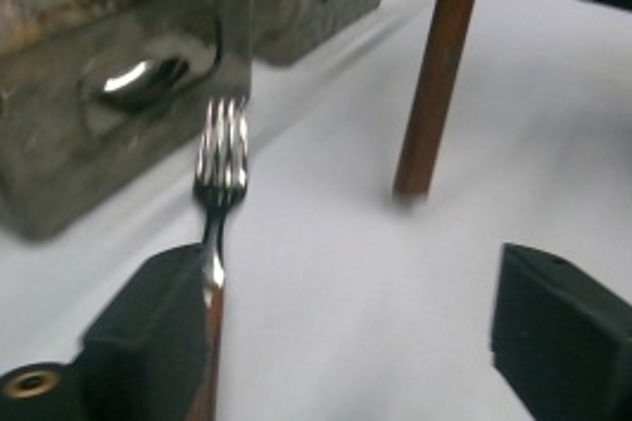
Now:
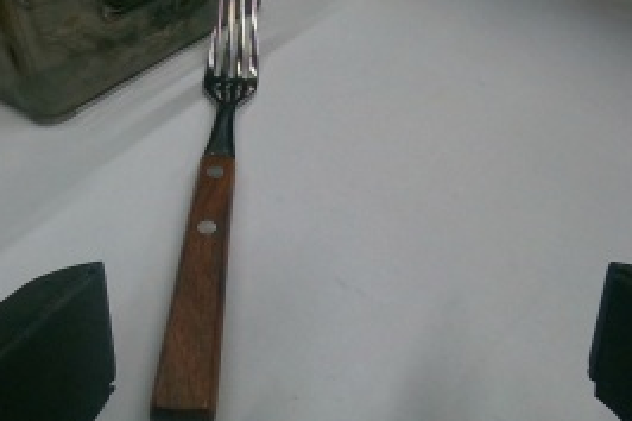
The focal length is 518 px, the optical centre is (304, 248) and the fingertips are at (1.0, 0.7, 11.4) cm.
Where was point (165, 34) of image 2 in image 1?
[156, 138]
